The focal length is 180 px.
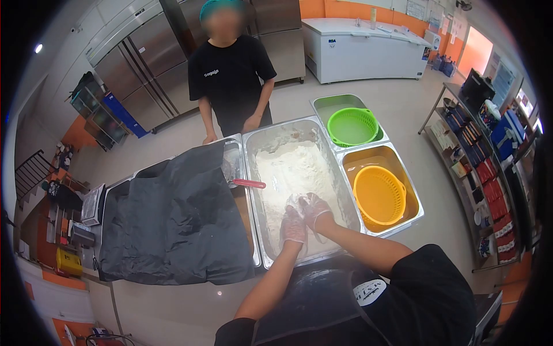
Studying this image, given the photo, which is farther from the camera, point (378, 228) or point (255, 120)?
point (255, 120)

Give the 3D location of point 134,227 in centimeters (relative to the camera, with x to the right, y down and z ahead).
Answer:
(-66.4, 22.7, 61.4)

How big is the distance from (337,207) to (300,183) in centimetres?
18.0

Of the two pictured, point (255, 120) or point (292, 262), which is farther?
point (255, 120)

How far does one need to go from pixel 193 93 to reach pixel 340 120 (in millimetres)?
761

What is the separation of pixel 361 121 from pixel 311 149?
294mm

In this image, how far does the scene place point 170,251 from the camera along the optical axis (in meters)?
0.534

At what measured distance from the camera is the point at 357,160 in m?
0.791

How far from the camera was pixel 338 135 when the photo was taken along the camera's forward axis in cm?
81.2

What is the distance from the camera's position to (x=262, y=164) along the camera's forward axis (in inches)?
31.44

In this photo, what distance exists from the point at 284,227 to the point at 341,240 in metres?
0.154

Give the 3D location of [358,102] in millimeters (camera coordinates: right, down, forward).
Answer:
(397, -369, 741)

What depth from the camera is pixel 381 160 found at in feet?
2.174

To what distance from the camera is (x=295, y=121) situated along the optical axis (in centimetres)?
71.7

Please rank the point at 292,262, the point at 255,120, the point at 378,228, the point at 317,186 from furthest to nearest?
the point at 255,120 → the point at 317,186 → the point at 378,228 → the point at 292,262

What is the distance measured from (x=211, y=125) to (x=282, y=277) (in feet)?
2.775

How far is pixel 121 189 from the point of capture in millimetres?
760

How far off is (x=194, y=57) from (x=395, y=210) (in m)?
1.116

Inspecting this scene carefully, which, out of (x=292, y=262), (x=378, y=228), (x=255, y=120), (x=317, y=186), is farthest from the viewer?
(x=255, y=120)

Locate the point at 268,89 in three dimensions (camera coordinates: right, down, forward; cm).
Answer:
(-4.8, -52.4, 94.6)

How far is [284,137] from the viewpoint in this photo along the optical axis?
766 millimetres

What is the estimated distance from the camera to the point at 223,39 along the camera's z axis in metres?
0.621

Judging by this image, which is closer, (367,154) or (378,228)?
(378,228)
